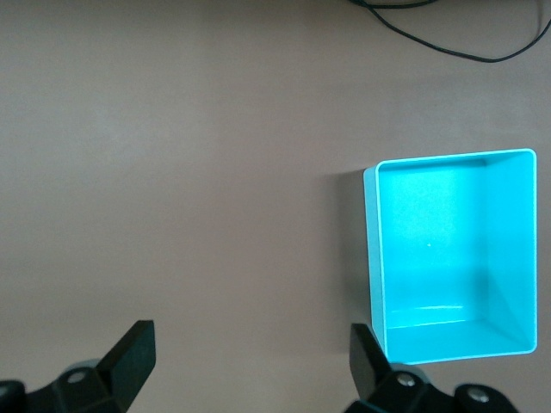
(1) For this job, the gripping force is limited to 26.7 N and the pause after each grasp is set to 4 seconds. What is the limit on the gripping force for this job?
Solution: The gripping force is limited to 26.7 N.
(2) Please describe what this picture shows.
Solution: The picture shows an empty bright blue rectangular bin on a plain surface, with a dark cable at the top and two black gripper fingers at the bottom.
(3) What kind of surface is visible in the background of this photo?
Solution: The background is a plain, flat, greyish-beige surface.
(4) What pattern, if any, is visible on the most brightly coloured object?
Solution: None; it is plain
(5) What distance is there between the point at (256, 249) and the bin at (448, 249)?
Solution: The Euclidean distance from the point at (256, 249) to the bin at (448, 249) measures 13.7 inches.
